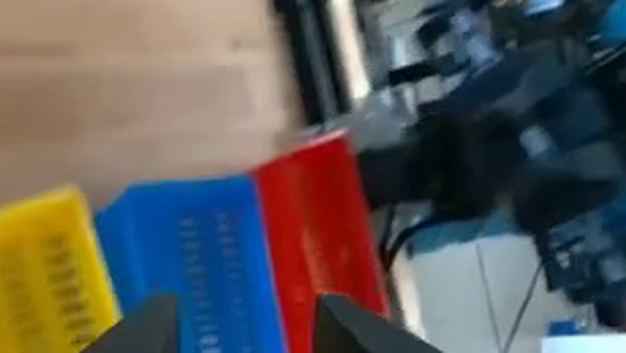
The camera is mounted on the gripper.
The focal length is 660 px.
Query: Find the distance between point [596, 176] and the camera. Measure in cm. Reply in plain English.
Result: Looks like 42.0cm.
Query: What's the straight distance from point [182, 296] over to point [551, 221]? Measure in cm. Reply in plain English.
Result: Roughly 22.3cm in a straight line.
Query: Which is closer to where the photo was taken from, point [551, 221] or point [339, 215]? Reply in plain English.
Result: Pretty sure it's point [551, 221].
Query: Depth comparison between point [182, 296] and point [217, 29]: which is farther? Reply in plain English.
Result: My answer is point [217, 29].
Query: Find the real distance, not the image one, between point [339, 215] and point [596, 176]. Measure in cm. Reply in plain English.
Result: It's about 18.1cm.
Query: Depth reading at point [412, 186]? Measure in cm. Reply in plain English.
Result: The camera is 58.6cm from point [412, 186].
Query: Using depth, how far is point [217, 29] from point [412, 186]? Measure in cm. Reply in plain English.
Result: Best guess: 21.7cm.
